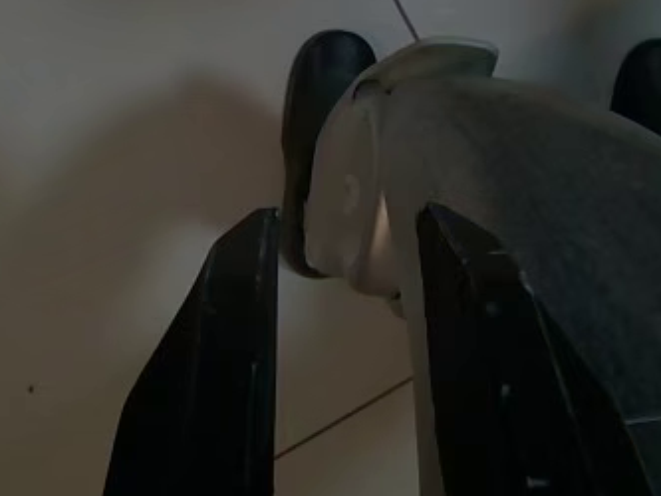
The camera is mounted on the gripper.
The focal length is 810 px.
1. Guess how far the surface at column 90, row 50 is from the lens. Measure in cm. Reply in plain English.
From the lens, the surface at column 90, row 50 is about 56.8 centimeters away.
2. depth of the surface at column 602, row 233 relative to the surface at column 521, row 409, how much more
Measure in cm. Reply in plain English.
Relative to the camera, the surface at column 602, row 233 is deeper than the surface at column 521, row 409 by 6.3 centimeters.
3. Which of the surface at column 237, row 338 or the surface at column 352, row 397 is the shorter distance from the camera? Reply in plain English.
Between the surface at column 237, row 338 and the surface at column 352, row 397, the one closer to the camera is the surface at column 237, row 338.
4. Estimate the distance from the camera to the surface at column 114, row 44. Measure in cm. Reply in plain English.
The camera is separated from the surface at column 114, row 44 by 56.9 centimeters.
5. So how far is the surface at column 521, row 409 from the surface at column 602, row 233 in cm? Reply in plain English.
Going straight from the surface at column 521, row 409 to the surface at column 602, row 233 covers 7.2 centimeters.
6. Give me the depth of the surface at column 509, row 34. Measure in cm. Reply in plain English.
The surface at column 509, row 34 lies at roughly 59.0 centimeters from the camera.
